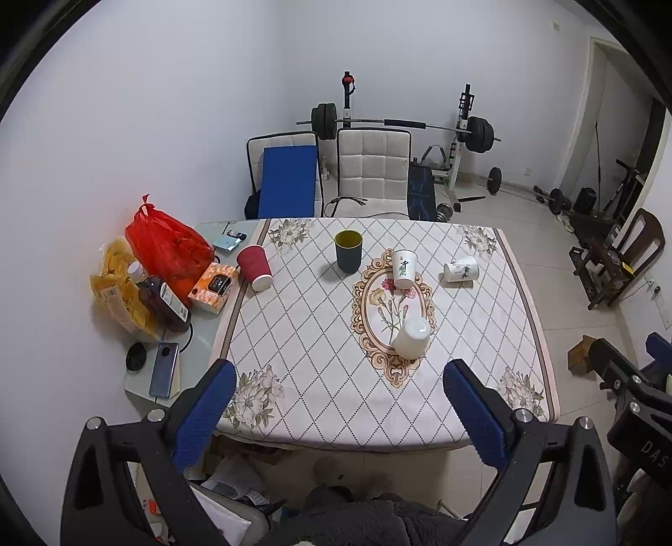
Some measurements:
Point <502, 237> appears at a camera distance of 794 mm.
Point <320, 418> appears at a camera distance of 485 mm.
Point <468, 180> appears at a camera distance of 2409 mm.
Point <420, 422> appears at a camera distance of 465 mm.
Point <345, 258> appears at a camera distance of 678 mm.
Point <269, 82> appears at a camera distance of 1320 mm.
